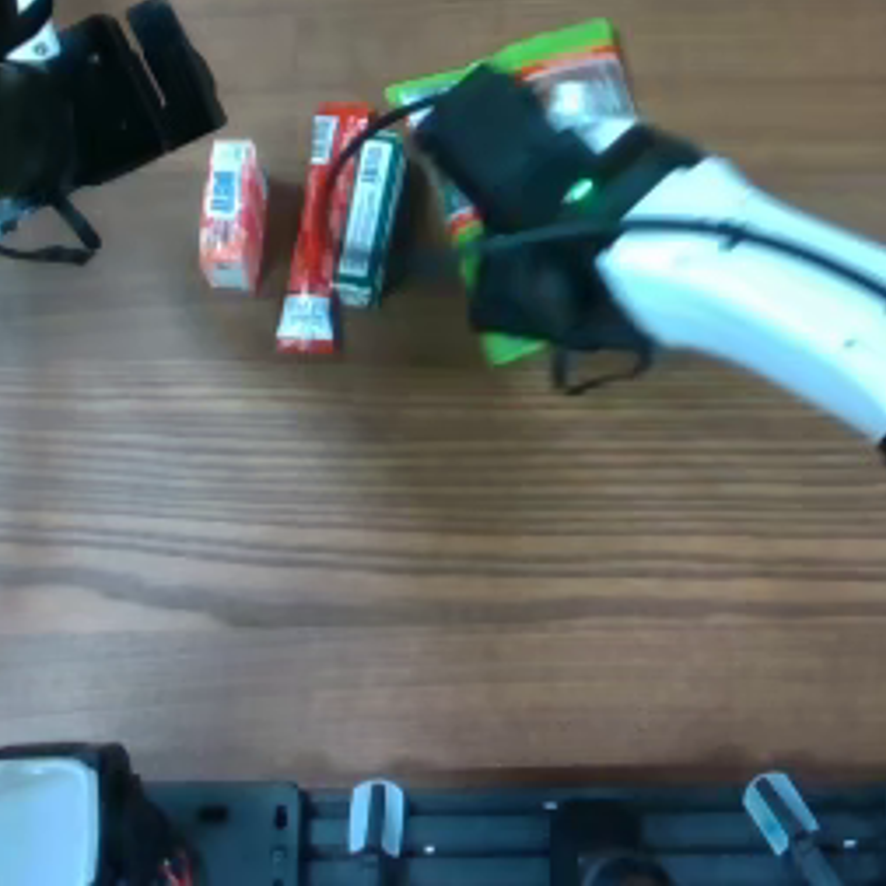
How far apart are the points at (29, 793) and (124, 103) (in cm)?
29.1
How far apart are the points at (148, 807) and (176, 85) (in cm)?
32.9
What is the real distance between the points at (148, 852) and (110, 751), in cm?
6.1
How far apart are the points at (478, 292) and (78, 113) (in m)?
0.23
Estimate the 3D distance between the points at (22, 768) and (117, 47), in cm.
30.7
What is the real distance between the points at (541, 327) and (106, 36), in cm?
26.2
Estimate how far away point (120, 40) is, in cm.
70.7
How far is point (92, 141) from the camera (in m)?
0.70
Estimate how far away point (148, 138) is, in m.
0.71
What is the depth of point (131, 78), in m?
0.71
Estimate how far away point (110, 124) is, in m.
0.71
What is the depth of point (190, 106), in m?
0.73
